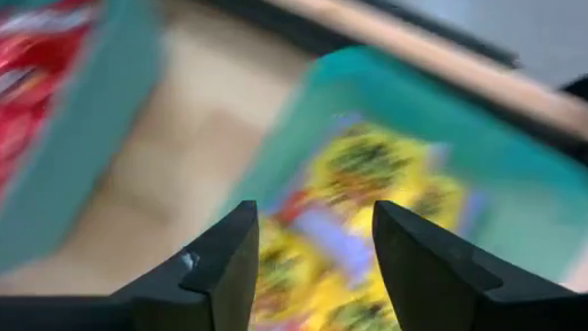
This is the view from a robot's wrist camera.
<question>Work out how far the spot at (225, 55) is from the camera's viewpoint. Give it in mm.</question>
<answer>~241 mm.</answer>
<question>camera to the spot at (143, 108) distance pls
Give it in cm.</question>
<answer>~24.4 cm.</answer>
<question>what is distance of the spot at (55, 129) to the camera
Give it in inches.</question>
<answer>~6.5 in.</answer>
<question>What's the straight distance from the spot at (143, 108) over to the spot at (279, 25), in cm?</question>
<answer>~10.3 cm.</answer>
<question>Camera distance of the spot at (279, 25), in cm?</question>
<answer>~22.6 cm.</answer>
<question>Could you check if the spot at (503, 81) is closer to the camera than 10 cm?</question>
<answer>No.</answer>
